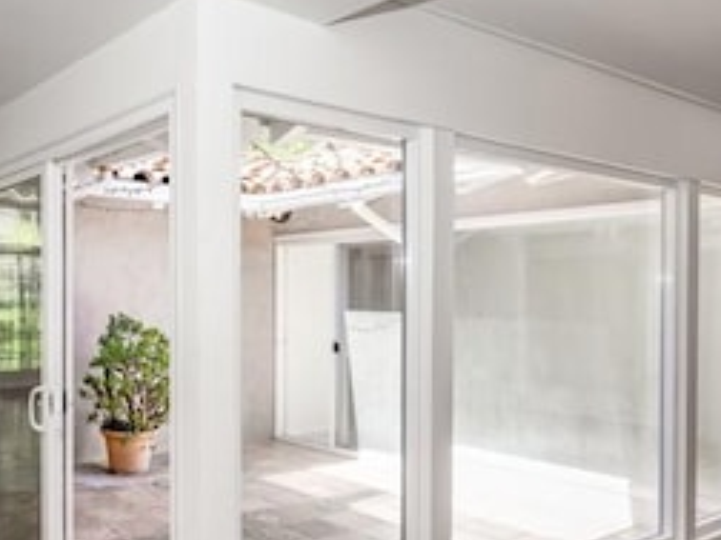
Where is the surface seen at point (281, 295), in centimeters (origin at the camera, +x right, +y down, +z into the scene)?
(-67, 21, 585)

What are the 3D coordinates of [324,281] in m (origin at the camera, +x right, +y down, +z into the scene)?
(-0.32, 0.09, 5.57)

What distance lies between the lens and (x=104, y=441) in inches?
225

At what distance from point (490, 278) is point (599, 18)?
116 centimetres

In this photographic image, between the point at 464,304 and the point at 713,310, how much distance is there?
1936 mm

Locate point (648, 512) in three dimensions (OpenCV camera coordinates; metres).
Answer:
(1.32, 1.20, 4.01)

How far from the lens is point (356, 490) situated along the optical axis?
402cm

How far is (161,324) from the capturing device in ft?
20.6

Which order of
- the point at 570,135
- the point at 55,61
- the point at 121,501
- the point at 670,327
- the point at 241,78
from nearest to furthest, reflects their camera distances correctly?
the point at 241,78 < the point at 55,61 < the point at 570,135 < the point at 670,327 < the point at 121,501

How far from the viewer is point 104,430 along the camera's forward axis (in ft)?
18.3

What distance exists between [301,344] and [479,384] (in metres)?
2.33

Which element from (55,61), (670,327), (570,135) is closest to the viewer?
(55,61)

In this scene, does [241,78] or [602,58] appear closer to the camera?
[241,78]

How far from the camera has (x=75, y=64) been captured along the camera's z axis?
2533mm

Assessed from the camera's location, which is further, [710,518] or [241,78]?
[710,518]

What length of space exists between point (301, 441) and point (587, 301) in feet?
5.91

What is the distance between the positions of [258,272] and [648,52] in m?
3.12

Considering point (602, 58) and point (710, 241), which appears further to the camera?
point (710, 241)

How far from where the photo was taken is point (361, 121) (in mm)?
2548

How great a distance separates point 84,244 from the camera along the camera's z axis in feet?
19.4

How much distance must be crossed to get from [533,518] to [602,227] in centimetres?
146

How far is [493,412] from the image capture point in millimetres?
3715

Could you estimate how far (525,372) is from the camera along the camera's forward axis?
12.9 feet
